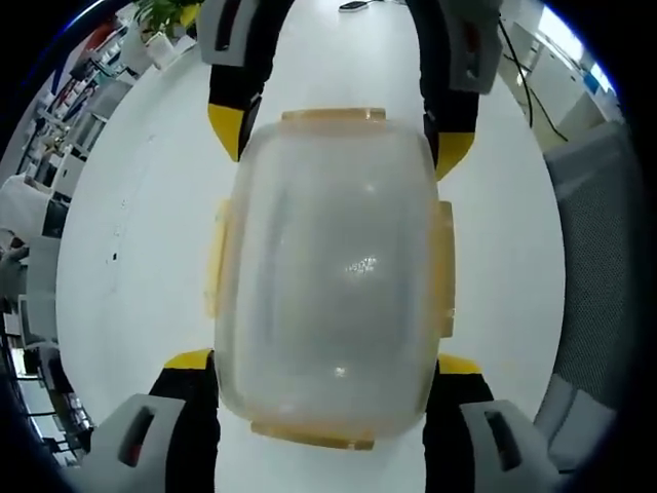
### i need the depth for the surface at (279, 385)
approx. 120 millimeters

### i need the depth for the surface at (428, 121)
approx. 85 millimeters

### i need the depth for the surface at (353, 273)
approx. 140 millimeters

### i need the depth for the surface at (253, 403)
approx. 110 millimeters

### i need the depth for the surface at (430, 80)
approx. 63 millimeters

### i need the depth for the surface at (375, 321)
approx. 130 millimeters

